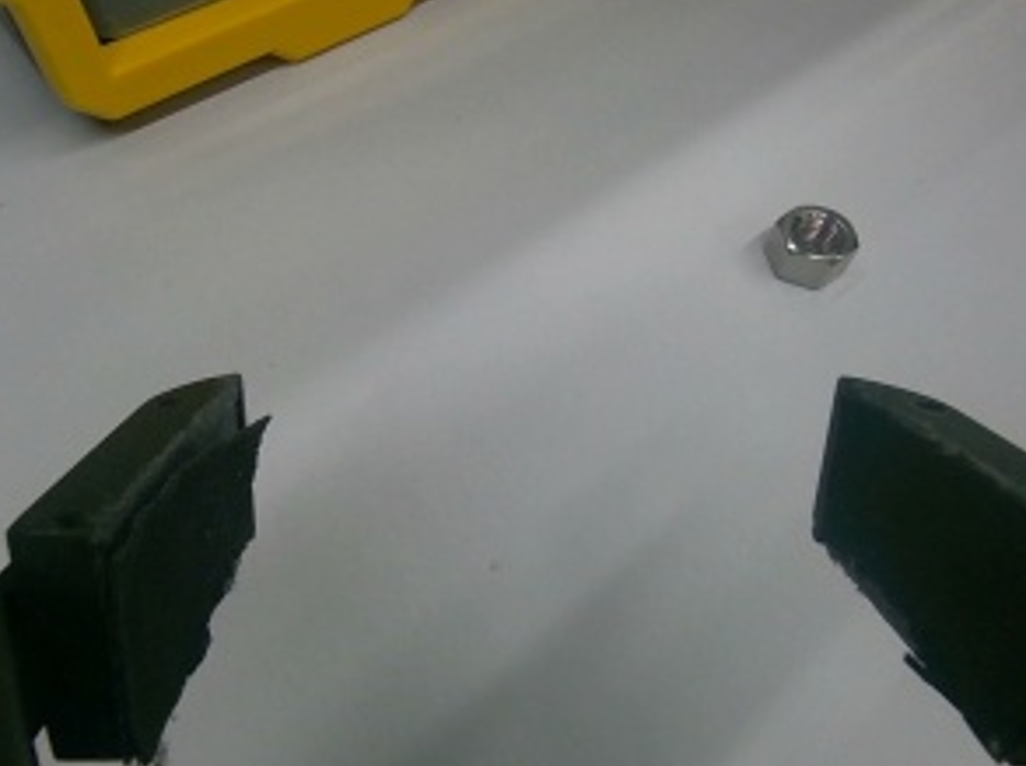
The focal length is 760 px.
Question: Does the nut @ <810, 243> measure less than 1 centimetre from side to side? Yes or no?
Answer: no

Question: depth of the nut @ <810, 243>
No need to be exact. Say it as you would aloud.
Answer: twenty-two centimetres

